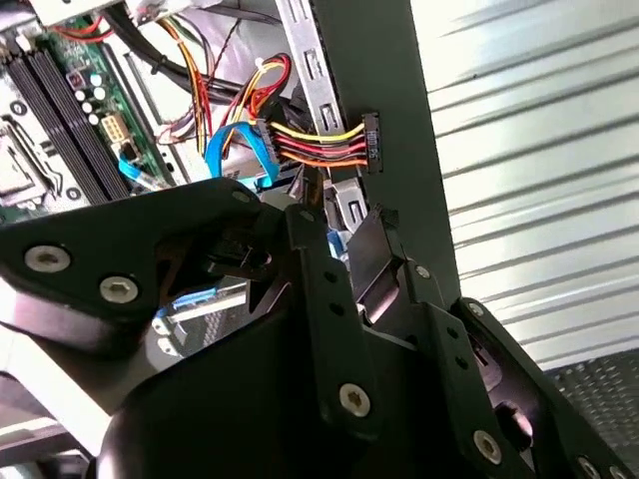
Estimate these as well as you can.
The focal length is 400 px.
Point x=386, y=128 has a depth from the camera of 17.4 cm.
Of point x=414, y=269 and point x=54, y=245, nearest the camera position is point x=54, y=245.
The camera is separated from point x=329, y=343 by 7.3 cm.
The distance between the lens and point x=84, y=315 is 6.1 cm.
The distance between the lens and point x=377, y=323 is 12.0 cm.
